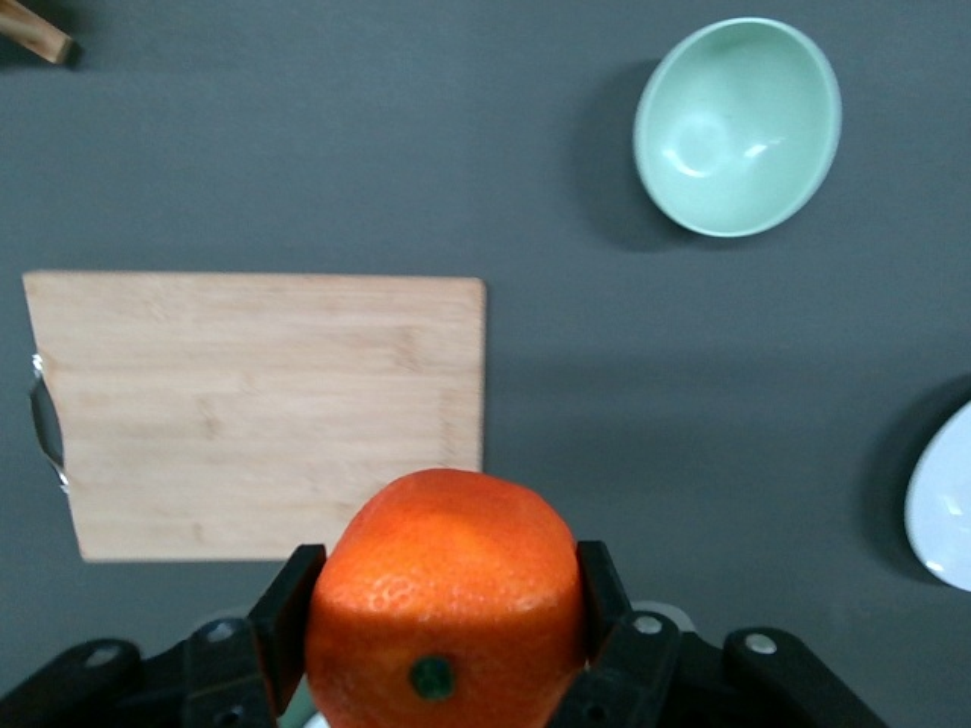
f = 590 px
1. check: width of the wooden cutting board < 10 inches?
No.
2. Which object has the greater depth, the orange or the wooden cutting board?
The wooden cutting board.
